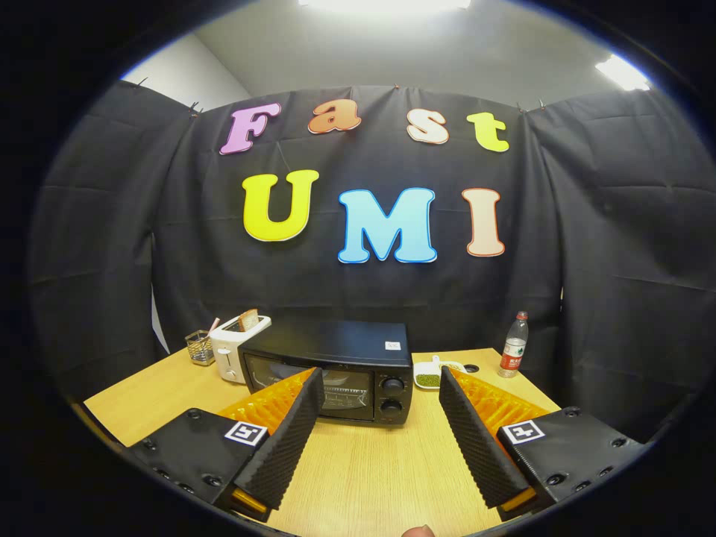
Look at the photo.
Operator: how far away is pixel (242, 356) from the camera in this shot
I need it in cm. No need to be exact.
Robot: Maybe 42 centimeters.
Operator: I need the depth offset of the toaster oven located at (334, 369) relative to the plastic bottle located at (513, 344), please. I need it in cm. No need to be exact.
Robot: Estimated -15 centimeters.
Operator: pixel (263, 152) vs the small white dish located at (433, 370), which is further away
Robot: I think pixel (263, 152).
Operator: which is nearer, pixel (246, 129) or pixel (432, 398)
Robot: Pixel (432, 398), it seems.
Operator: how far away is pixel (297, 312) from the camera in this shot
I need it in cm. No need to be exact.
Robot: About 93 centimeters.
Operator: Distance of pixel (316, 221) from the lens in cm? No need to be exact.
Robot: Around 93 centimeters.
